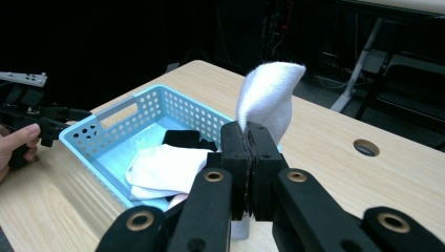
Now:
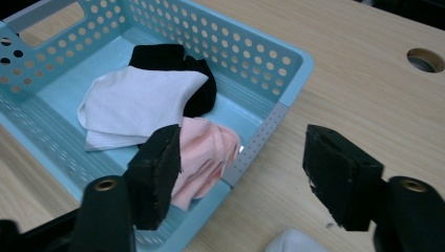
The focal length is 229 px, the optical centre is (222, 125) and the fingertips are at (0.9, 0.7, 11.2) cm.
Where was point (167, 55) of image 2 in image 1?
[188, 137]
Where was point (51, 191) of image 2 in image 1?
[104, 227]
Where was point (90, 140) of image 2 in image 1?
[134, 192]
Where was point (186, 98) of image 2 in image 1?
[202, 166]
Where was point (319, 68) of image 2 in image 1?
[293, 150]
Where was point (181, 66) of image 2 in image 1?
[197, 145]
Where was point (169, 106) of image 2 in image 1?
[191, 171]
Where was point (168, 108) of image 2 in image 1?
[190, 172]
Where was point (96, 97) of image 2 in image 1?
[140, 163]
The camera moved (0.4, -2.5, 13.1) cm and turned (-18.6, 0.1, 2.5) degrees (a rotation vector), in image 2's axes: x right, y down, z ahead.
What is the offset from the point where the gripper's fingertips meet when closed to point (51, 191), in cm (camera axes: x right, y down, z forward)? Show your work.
Same point in image 1: (104, 227)
Lens distortion: small
With the camera's turn undone = (104, 227) rotated by (18.6, -0.1, -2.5) degrees = (116, 151)
Shift in x = 116 - 51 = 65 px
Pixels from centre = 116 - 222 = -106 px
Depth = (focal length * move right - pixels from centre * move ahead) / shift = (229 * 0.4 - (-106) * 13.1) / 65 = (91.6 - (-1388.6)) / 65 = 1480.2 / 65 = 22.8 cm
Right of the camera = (x - centre x) * depth / focal length = (51 - 222) * 22.8 / 229 = -17.0 cm
Down from the camera = (y - centre y) * depth / focal length = (191 - 125) * 22.8 / 229 = 6.6 cm
Offset = (right, down, depth) - fingertips = (-17.0, 6.6, 22.8) - (0.9, 0.7, 11.2) = (-17.9, 5.9, 11.6) cm
Between the fingers? no
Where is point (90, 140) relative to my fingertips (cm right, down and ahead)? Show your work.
Same point in image 1: (134, 192)
Lens distortion: small
With the camera's turn undone = (134, 192) rotated by (18.6, -0.1, -2.5) degrees = (139, 119)
Shift in x = 139 - 90 = 49 px
Pixels from centre = 139 - 222 = -83 px
Depth = (focal length * move right - pixels from centre * move ahead) / shift = (229 * 0.4 - (-83) * 13.1) / 49 = (91.6 - (-1087.3)) / 49 = 1178.9 / 49 = 24.1 cm
Right of the camera = (x - centre x) * depth / focal length = (90 - 222) * 24.1 / 229 = -13.9 cm
Down from the camera = (y - centre y) * depth / focal length = (140 - 125) * 24.1 / 229 = 1.6 cm
Offset = (right, down, depth) - fingertips = (-13.9, 1.6, 24.1) - (0.9, 0.7, 11.2) = (-14.8, 0.9, 12.9) cm
Between the fingers? no
